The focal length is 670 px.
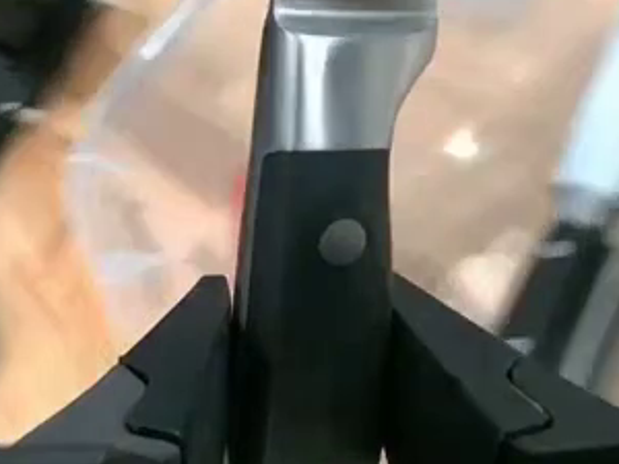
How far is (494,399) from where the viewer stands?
2.69 inches

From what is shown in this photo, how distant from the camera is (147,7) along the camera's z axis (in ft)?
1.51

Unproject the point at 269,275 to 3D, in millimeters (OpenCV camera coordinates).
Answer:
(-5, 5, 84)

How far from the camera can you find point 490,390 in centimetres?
7.0

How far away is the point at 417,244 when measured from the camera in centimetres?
31.6

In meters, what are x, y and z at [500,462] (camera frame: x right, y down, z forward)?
(0.017, 0.020, 0.063)

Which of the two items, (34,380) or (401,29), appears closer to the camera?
(401,29)

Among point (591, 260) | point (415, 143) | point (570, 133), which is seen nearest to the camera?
point (591, 260)

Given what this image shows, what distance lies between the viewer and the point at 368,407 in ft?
0.29

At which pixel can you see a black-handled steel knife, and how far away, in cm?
[337, 122], 8.1 cm

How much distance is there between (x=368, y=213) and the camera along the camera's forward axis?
0.08 metres

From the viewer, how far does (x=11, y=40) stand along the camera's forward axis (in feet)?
1.58

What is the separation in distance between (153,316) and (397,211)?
0.16 m

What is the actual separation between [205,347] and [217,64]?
357mm

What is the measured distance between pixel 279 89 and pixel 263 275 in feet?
0.08

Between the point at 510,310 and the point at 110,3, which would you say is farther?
the point at 110,3

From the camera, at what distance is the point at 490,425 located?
6.4 centimetres
